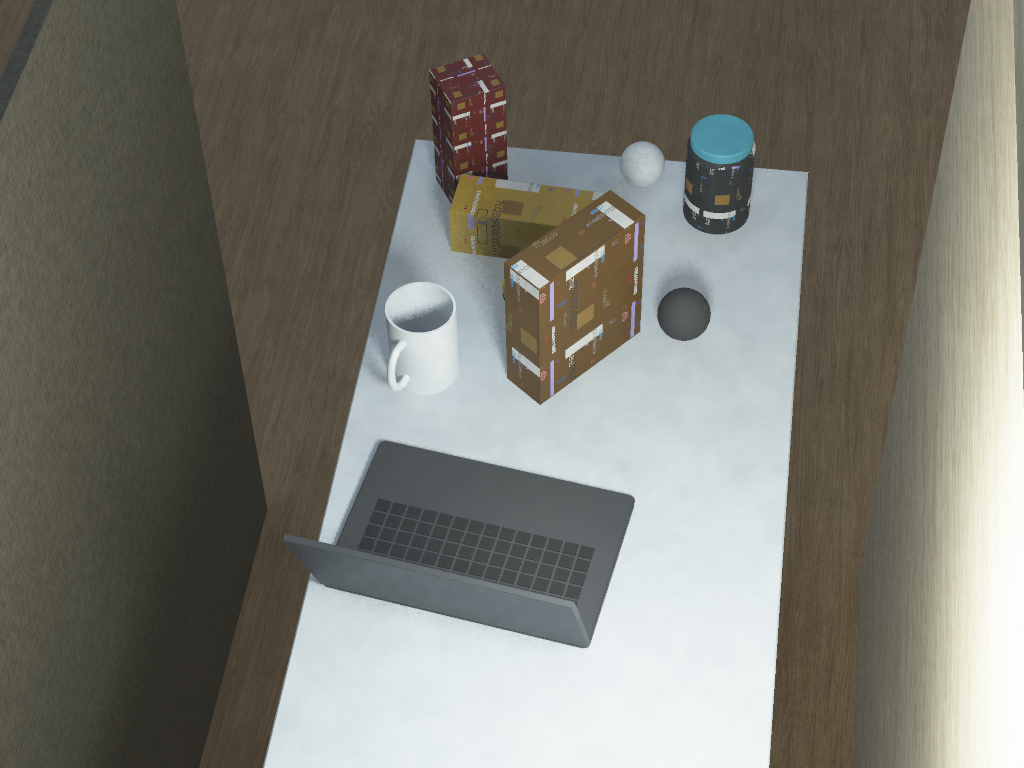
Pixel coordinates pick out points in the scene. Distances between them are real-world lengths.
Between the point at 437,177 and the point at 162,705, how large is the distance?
2.877 ft

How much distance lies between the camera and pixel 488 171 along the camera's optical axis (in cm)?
271.8

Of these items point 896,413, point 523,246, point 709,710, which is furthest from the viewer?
point 896,413

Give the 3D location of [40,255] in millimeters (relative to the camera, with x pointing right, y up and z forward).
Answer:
(-522, 142, 2289)

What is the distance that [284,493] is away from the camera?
3608mm

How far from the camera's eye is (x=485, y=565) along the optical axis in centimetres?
236.6

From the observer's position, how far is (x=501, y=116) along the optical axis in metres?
2.654

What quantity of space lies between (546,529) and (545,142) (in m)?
1.884

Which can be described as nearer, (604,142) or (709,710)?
(709,710)

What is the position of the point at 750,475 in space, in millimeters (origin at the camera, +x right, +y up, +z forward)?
(284, -109, 2459)

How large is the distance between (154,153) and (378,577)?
759 mm

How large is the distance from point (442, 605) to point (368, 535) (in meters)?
0.156

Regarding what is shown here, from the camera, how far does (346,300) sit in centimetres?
389.8

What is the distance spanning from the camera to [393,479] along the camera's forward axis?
2.449 meters

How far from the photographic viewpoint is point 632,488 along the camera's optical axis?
2450mm

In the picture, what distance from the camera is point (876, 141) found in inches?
163.42

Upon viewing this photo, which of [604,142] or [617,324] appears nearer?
[617,324]
